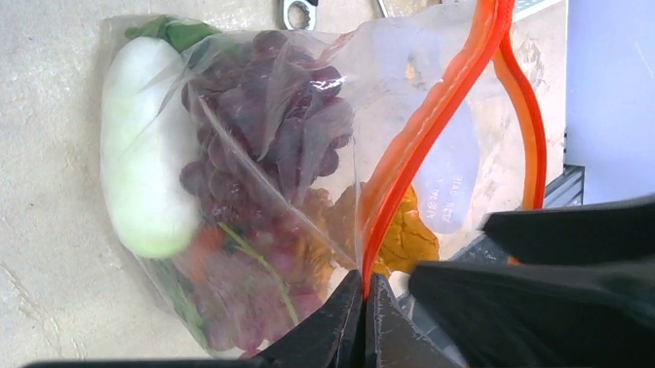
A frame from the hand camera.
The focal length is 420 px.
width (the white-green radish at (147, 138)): 57 mm
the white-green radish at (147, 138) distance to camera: 238 mm
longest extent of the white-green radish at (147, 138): 131 mm
